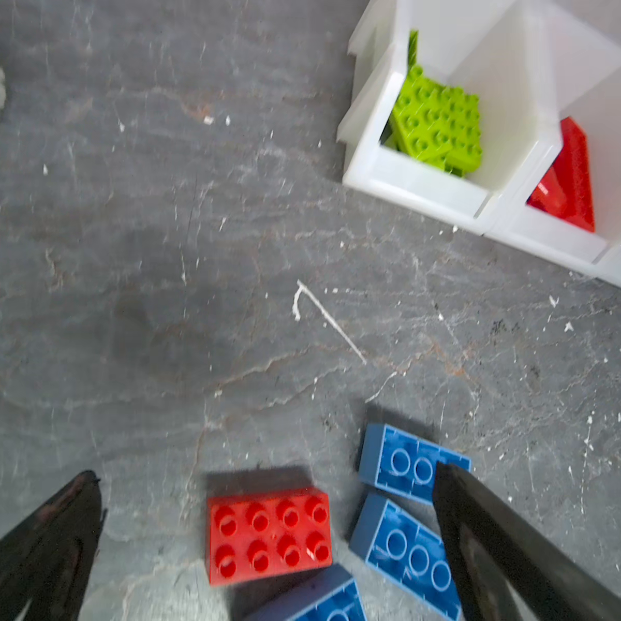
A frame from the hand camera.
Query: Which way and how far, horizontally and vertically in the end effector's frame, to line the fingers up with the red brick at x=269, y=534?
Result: left by 0.001 m, down by 0.092 m
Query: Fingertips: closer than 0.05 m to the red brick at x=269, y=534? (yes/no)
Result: no
